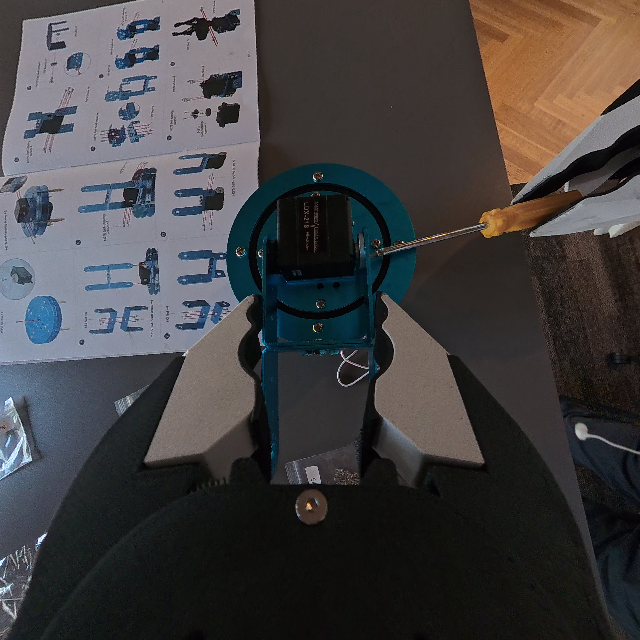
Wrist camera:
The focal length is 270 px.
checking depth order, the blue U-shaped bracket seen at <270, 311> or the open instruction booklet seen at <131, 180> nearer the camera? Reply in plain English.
Going with the blue U-shaped bracket.
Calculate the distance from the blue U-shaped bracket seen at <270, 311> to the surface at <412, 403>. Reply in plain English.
Straight line: 0.091 metres.
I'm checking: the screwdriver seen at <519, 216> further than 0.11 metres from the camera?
yep
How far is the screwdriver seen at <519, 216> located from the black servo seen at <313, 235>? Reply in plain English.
My estimate is 0.128 metres.
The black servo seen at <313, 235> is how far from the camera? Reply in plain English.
0.142 metres or so.
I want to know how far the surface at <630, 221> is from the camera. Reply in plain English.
Somewhere near 0.154 metres.
